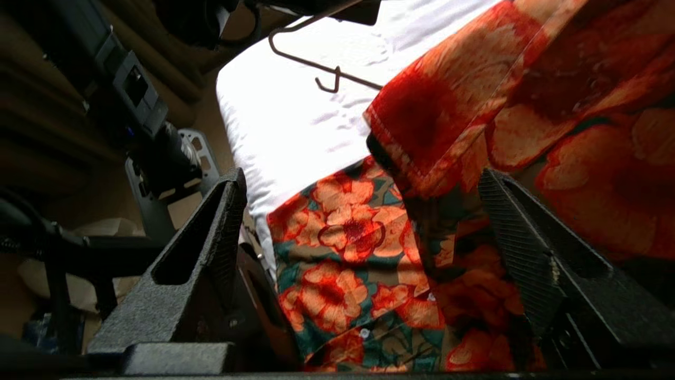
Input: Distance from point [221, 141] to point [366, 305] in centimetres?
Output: 114.4cm.
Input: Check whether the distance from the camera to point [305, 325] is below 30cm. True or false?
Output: False.
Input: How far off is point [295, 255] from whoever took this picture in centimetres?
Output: 54.7cm.
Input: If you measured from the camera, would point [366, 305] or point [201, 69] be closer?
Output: Point [366, 305].
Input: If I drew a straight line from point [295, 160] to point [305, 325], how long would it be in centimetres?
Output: 27.5cm.
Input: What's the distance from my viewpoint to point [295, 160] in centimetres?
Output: 60.3cm.
